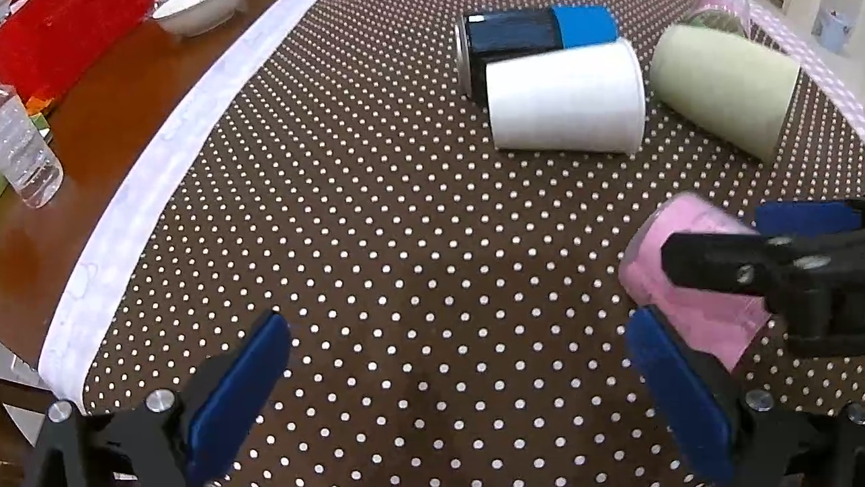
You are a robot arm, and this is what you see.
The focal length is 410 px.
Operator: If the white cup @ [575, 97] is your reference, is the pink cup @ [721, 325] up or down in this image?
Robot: down
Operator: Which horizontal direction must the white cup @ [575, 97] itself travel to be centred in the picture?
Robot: left
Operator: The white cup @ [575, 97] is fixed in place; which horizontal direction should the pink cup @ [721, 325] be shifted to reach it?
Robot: left
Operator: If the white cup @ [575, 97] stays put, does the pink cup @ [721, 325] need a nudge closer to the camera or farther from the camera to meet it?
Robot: farther
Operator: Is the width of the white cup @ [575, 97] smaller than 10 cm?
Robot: yes
